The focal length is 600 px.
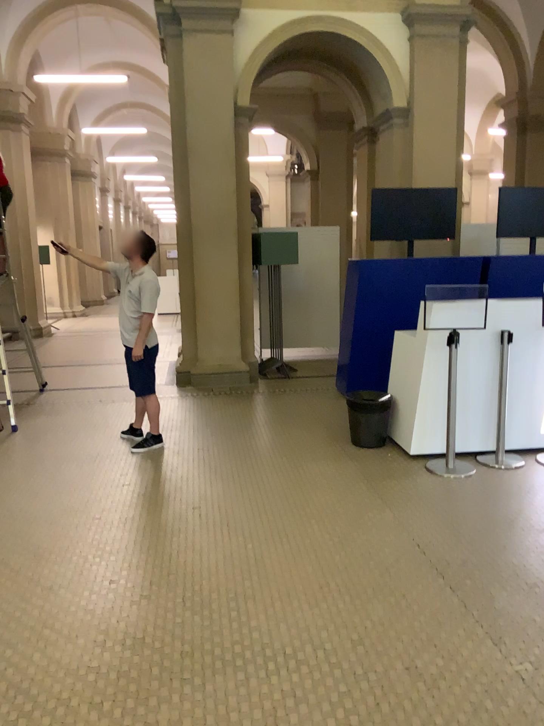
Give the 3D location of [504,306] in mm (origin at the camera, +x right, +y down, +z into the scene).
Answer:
(1664, -392, 4336)

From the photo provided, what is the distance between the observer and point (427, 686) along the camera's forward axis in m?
2.13

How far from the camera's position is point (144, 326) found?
4.68 m

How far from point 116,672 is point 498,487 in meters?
2.68

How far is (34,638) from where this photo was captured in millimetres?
2443

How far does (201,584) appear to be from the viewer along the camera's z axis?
2.82 meters

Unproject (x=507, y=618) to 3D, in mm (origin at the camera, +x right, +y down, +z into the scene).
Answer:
(980, 1077, 2523)

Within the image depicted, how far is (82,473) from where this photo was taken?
4.29 meters

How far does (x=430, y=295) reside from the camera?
13.7 ft

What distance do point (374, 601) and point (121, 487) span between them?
6.56ft

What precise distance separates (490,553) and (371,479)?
113cm

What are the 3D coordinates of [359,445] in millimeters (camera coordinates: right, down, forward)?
(674, 656, 4684)

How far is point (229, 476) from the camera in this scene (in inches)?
164

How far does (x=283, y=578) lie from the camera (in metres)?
2.86

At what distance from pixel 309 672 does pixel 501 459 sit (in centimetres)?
271

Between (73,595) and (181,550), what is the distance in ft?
1.96

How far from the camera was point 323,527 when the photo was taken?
11.1ft

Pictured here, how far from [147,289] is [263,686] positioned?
3108mm
